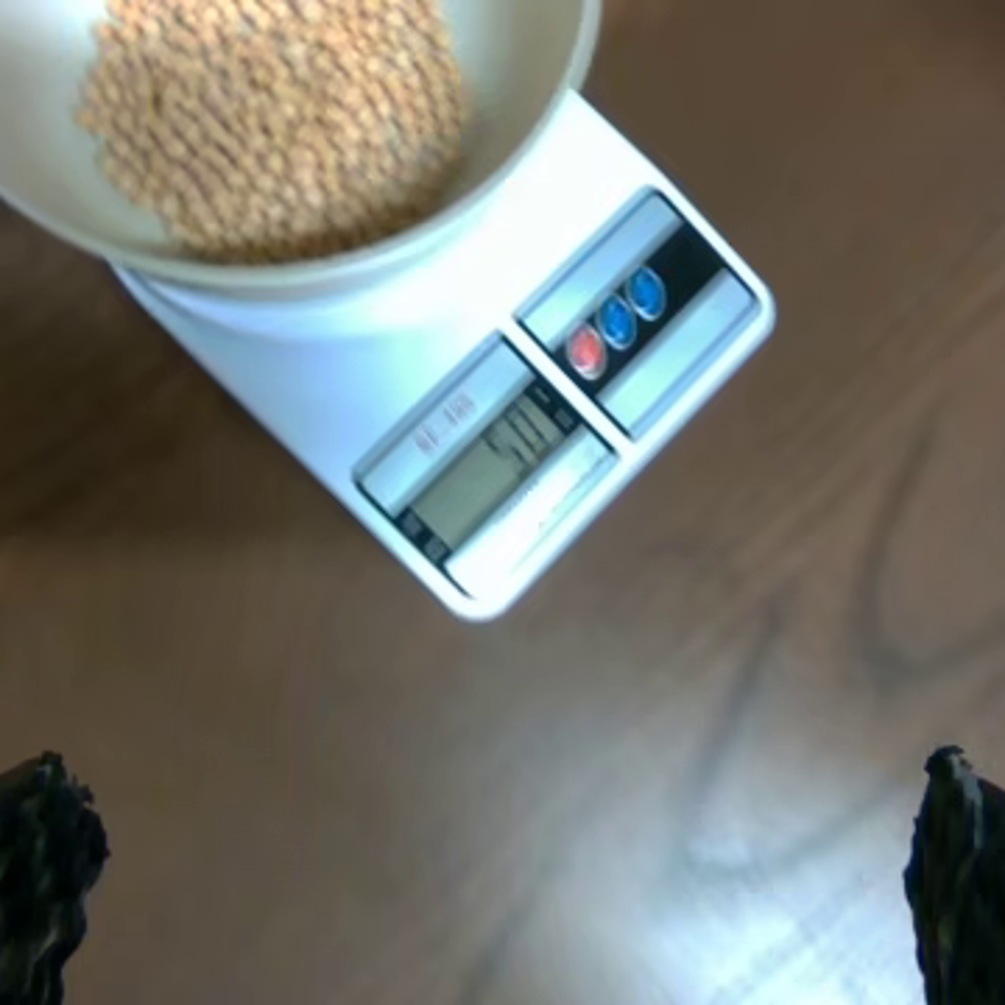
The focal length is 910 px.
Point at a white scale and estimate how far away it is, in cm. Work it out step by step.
Location: (534, 358)
Opposite edges: (297, 455), (616, 135)
Apparent size = √((616 - 297)² + (455 - 135)²) = 452 px
Actual size ≈ 14.9 cm
Depth = focal length · actual size / apparent size = 910 · 14.9 / 452 = 30.0 cm
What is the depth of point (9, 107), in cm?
23.5
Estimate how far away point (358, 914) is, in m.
0.28
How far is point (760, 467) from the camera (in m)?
0.31
